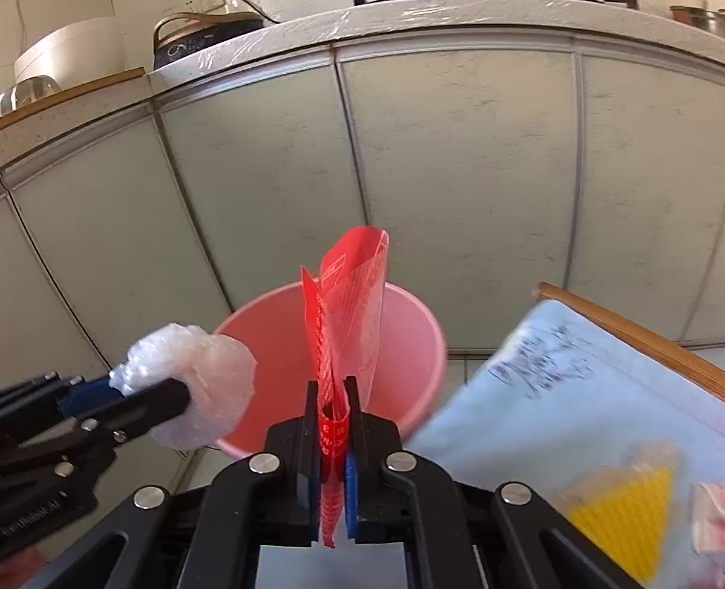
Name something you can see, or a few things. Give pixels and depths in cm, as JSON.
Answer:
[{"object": "speckled white counter", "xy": [449, 16], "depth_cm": 43.1}, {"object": "light blue cloth", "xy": [600, 379], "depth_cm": 24.8}]

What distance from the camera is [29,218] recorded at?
1.191ft

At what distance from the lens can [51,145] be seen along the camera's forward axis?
38.2 cm

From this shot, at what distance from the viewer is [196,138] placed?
63.6 cm

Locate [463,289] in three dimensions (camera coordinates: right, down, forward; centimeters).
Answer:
(20.8, -1.1, 75.1)

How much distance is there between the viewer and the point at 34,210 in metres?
0.37

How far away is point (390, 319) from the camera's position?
38.6cm

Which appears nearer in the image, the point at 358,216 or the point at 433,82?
the point at 433,82

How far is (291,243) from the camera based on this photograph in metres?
0.76

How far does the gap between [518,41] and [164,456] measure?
0.99 metres

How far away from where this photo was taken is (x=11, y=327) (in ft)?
1.10

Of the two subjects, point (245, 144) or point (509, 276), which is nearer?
point (245, 144)

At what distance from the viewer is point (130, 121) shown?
0.54 m

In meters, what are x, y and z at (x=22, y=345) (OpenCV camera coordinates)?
(-0.471, 0.072, 0.353)

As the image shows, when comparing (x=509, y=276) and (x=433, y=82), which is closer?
(x=433, y=82)

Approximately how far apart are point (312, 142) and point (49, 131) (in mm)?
449

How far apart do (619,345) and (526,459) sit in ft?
0.46

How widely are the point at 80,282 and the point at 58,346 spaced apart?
0.358ft
